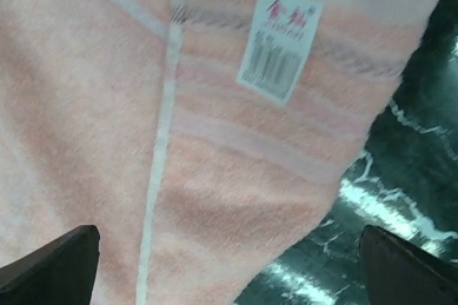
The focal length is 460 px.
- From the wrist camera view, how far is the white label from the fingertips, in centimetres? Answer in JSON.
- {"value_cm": 8.9}
